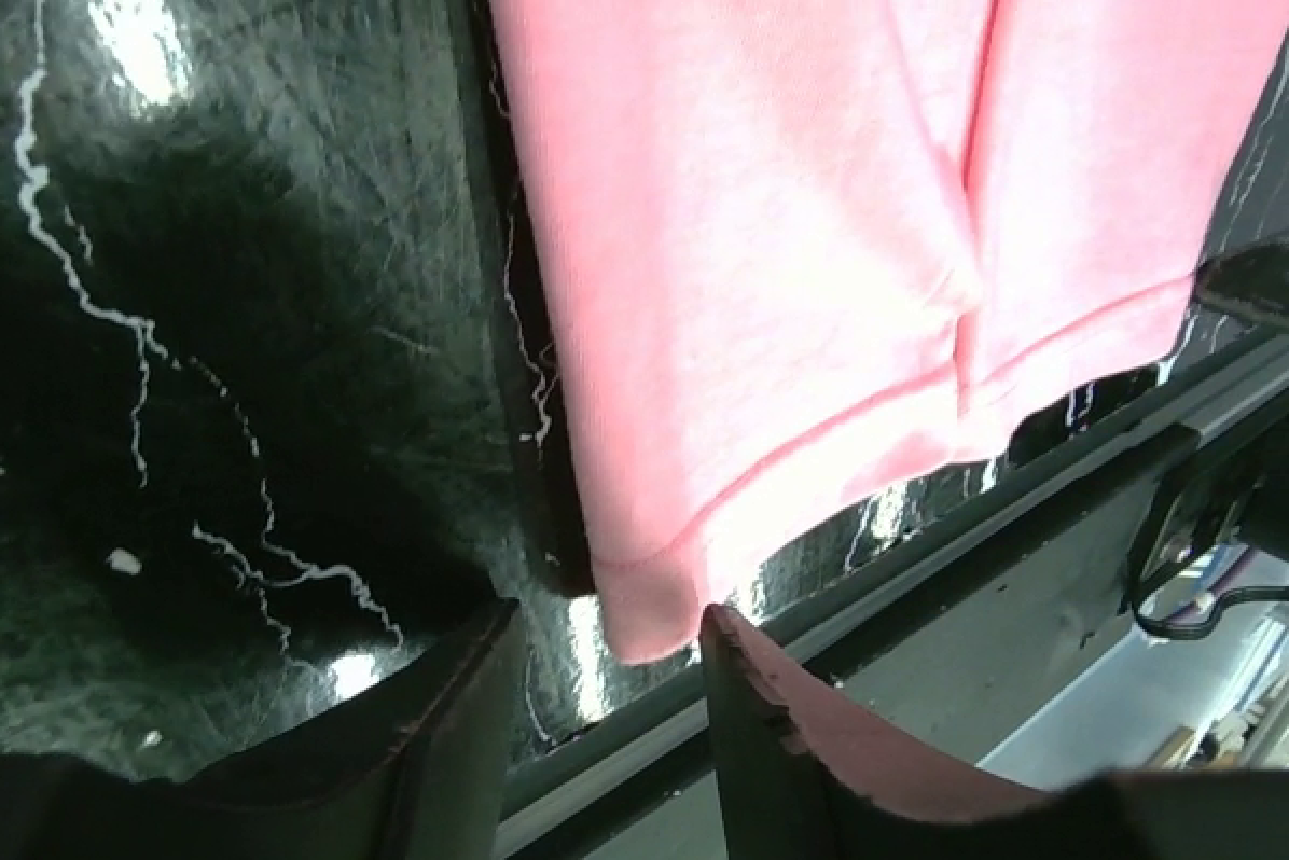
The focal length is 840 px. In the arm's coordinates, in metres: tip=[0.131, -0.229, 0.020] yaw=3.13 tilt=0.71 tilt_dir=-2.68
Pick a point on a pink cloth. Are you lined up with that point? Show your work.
Pink cloth: at (850, 229)
Spot straight below the gripper: (563, 591)
Offset right in the picture ≈ 0.056 m
Offset up in the picture ≈ 0.061 m
Picture right, in the arm's axes = (cos(yaw), sin(yaw)) = (cos(3.13), sin(3.13)) = (-1.000, 0.012)
Picture up, in the arm's axes = (-sin(yaw), cos(yaw)) = (-0.012, -1.000)
Move = offset right * picture right + offset up * picture up = 0.056 * (-1.000, 0.012) + 0.061 * (-0.012, -1.000) = (-0.057, -0.060) m
Goal = tip + move = (0.131, -0.229) + (-0.057, -0.060) = (0.074, -0.289) m
Distance to move = sqrt((-0.057)^2 + (-0.060)^2) = 0.083 m
Lined up (within 0.02 m)? 0.083 >= 0.02, so no
